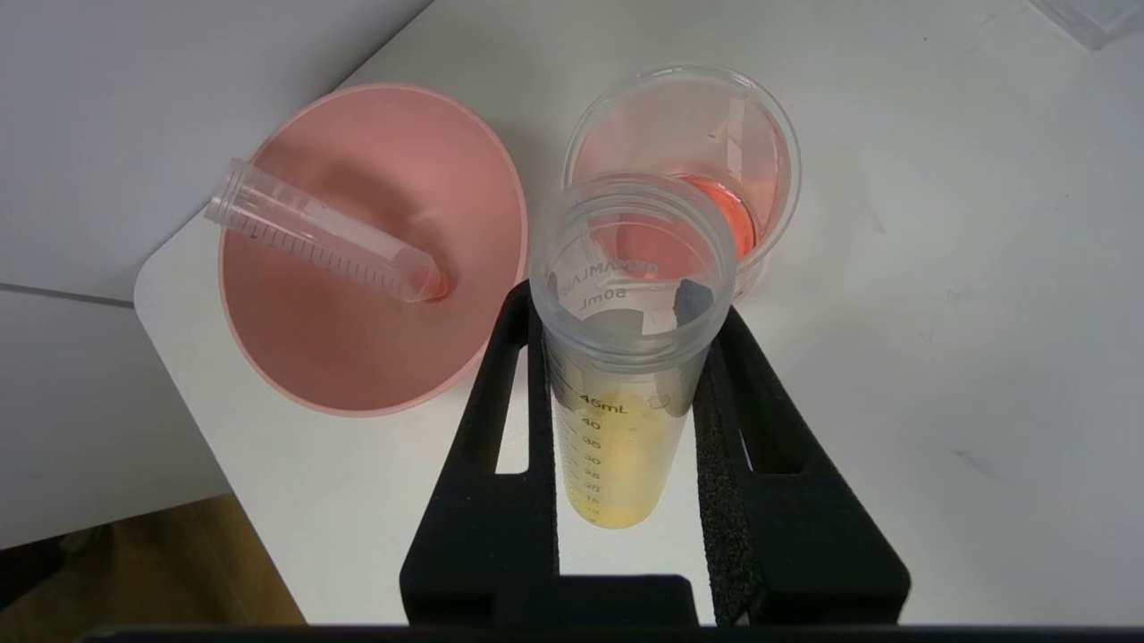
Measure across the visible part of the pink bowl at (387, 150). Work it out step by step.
True size ≈ 14.9 cm
Edge pixels: (294, 399), (449, 98)
Apparent size = sqrt((449 - 294)^2 + (399 - 98)^2) = 339 px
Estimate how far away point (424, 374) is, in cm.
28.9
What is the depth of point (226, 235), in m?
0.267
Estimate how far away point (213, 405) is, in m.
0.347
